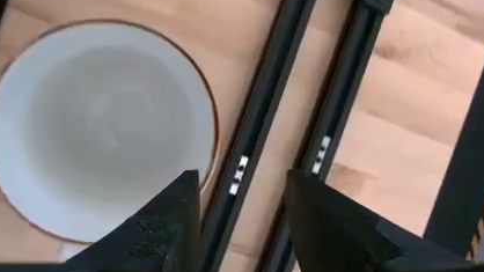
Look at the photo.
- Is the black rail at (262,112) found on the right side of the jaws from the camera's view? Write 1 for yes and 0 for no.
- 1
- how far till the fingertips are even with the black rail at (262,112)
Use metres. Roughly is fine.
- 0.16 metres
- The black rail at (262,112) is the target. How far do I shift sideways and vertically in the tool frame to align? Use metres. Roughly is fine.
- right: 0.03 metres, down: 0.04 metres
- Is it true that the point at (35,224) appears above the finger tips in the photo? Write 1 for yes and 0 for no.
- 0
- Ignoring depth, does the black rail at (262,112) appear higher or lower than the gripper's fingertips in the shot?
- higher
